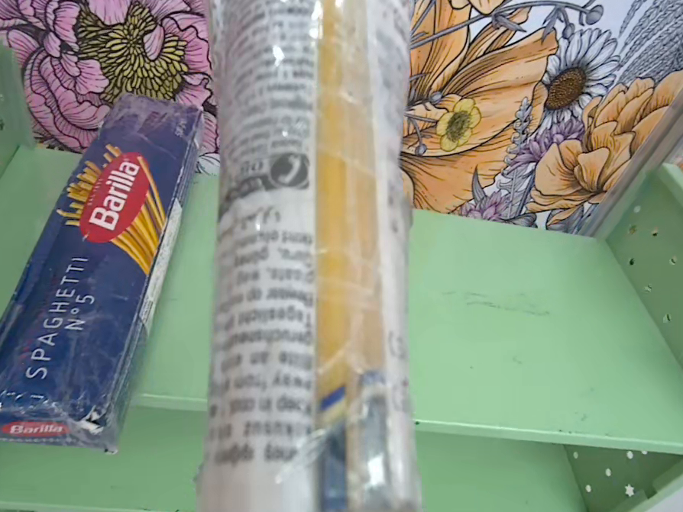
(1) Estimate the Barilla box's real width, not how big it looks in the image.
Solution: roughly 0.070 m
